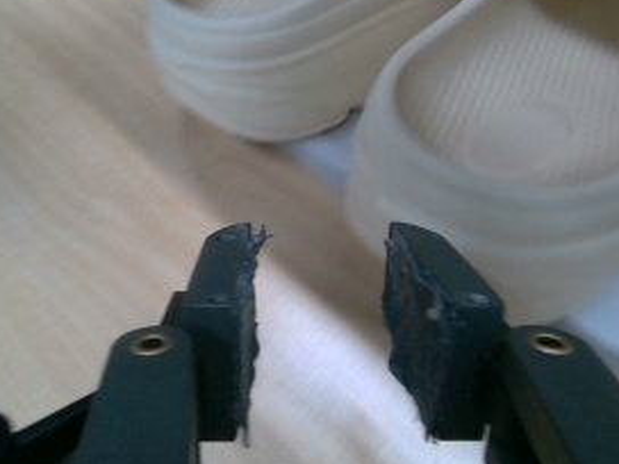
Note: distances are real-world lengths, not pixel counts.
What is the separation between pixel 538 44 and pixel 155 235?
152 mm

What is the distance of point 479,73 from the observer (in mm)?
161

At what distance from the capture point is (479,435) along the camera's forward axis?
0.08 meters

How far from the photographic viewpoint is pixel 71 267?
0.18 m

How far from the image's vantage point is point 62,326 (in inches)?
6.64

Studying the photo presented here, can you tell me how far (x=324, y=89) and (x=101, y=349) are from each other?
0.12 meters

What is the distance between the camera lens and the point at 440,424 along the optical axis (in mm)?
81

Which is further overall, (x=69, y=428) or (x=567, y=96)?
(x=567, y=96)

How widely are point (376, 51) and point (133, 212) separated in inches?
4.40

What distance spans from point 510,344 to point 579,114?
11.2cm

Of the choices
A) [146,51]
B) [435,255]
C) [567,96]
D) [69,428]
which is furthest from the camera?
[146,51]

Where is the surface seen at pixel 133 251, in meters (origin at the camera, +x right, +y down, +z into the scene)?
(-0.067, 0.007, 0.185)

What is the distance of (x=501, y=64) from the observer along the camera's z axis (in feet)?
0.54

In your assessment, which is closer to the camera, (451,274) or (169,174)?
(451,274)

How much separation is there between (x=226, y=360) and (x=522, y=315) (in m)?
0.10

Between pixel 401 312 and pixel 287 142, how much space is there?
121 millimetres

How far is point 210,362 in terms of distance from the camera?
7.5 cm

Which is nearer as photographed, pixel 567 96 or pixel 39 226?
pixel 567 96

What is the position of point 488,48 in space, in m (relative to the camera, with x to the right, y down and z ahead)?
(0.057, -0.059, 0.163)

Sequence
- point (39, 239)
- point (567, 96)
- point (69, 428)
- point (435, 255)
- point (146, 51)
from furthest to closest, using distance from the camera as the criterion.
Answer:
point (146, 51) → point (39, 239) → point (567, 96) → point (435, 255) → point (69, 428)

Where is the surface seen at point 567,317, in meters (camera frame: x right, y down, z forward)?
(0.077, 0.026, 0.152)

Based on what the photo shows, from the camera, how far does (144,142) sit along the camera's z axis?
217mm

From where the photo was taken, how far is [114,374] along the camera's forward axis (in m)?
0.06
